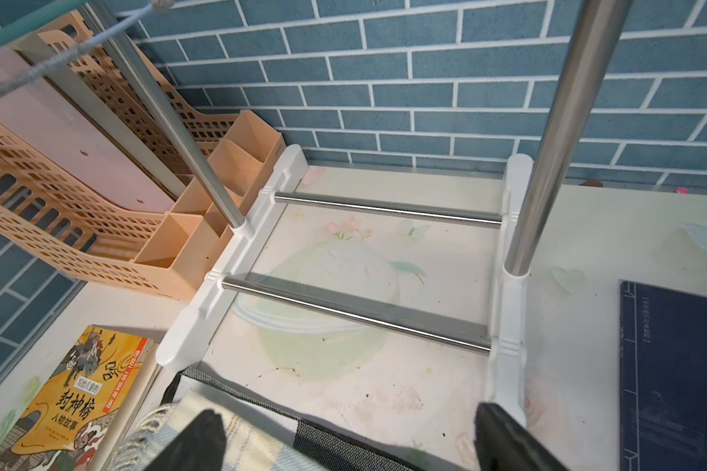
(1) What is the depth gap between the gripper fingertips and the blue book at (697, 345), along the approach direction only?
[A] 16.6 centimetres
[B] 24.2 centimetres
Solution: [A]
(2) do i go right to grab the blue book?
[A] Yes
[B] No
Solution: [A]
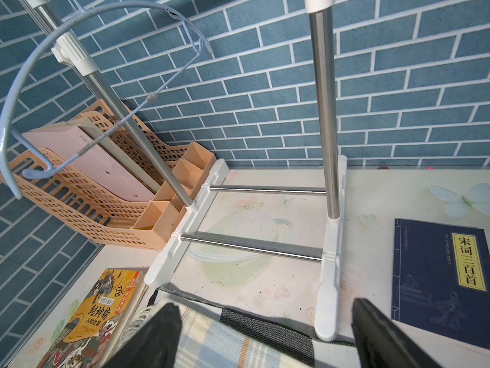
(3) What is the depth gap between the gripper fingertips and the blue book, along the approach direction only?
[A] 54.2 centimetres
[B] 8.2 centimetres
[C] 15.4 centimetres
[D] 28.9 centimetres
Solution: [C]
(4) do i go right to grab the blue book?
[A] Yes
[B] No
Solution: [A]
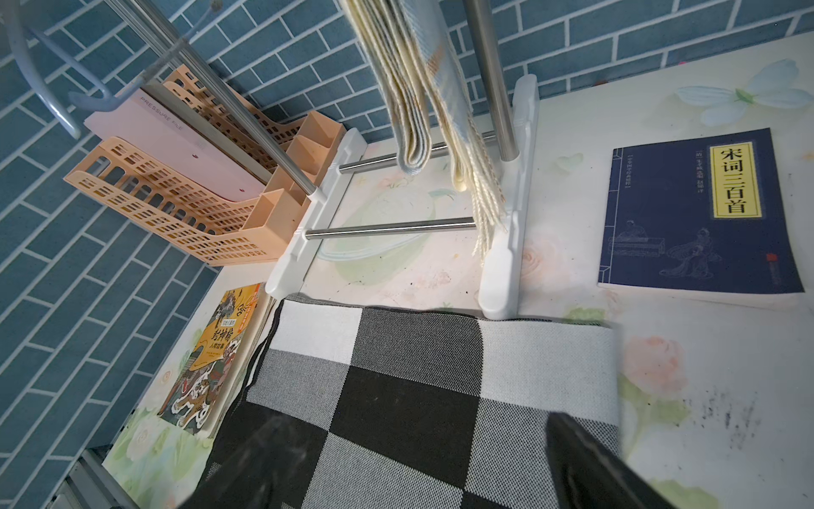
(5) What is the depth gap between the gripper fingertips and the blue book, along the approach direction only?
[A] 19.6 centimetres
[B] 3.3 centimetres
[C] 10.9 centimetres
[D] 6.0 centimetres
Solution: [A]
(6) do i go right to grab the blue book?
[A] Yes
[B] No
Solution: [A]
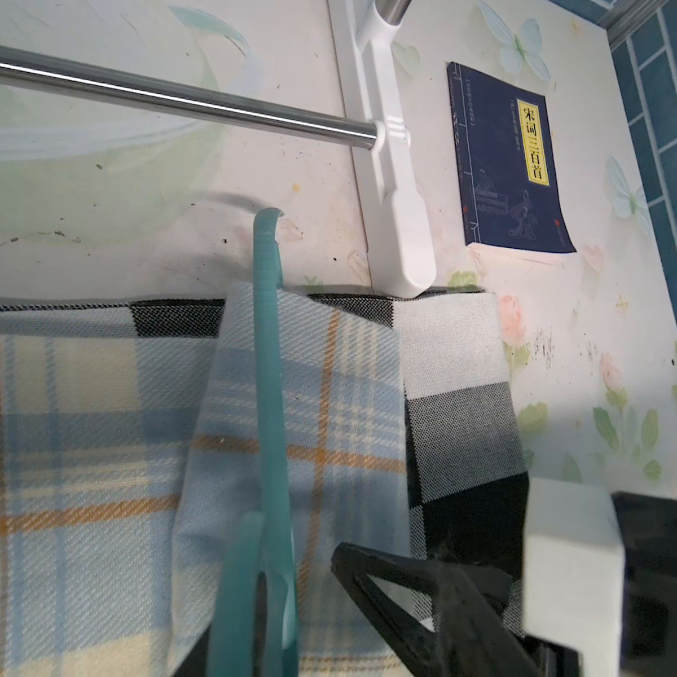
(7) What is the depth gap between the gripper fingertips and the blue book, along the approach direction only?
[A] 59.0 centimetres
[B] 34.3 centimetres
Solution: [B]
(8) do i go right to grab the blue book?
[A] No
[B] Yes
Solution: [B]
